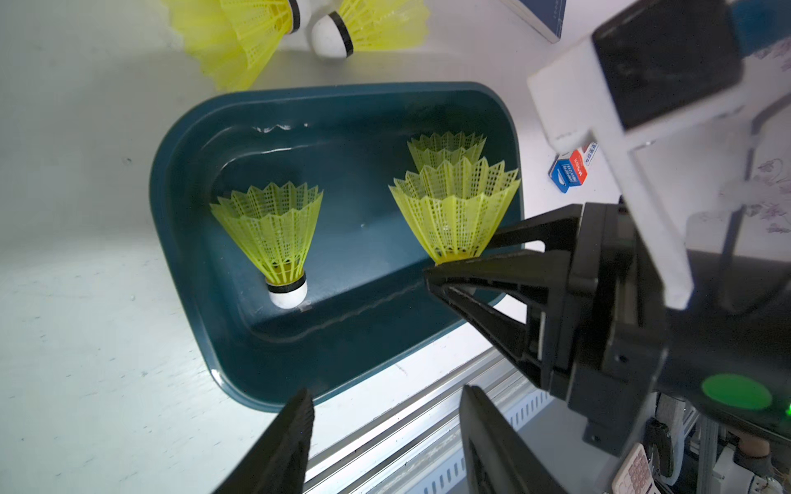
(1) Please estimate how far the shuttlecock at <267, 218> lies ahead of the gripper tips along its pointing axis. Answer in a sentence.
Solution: For the fingertips to be even with the shuttlecock at <267, 218>, the arm must advance 2.9 inches.
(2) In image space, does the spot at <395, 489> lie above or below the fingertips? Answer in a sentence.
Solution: In the image, the spot at <395, 489> is below the fingertips.
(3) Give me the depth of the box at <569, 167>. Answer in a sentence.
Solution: The distance from the camera to the box at <569, 167> is 13.9 inches.
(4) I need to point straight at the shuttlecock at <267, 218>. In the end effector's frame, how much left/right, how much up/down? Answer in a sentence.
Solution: The sideways and vertical offset from the gripper's axis to the shuttlecock at <267, 218> is 2.6 inches to the left and 1.3 inches up.
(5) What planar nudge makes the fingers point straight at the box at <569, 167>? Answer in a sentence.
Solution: Lining the jaws up with the box at <569, 167> requires a translation of 9.0 inches to the right and 0.4 inches up.
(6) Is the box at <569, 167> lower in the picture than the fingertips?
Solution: No.
